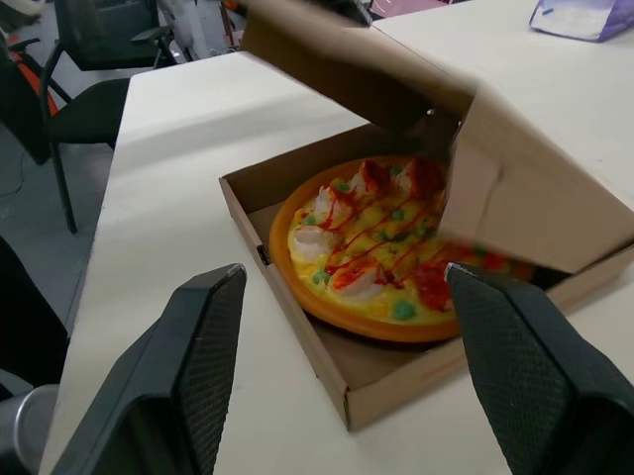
### distance camera the point at (570, 327)
Answer in cm.
6.8 centimeters

### So how far away from us is the point at (427, 419) in this picture, in cm?
18.1 centimeters

### Guess how far the point at (390, 325) is from the lens. Answer in cm.
20.6 centimeters

### Of the two, the point at (214, 273) and the point at (547, 352), which is closest to the camera?
the point at (547, 352)

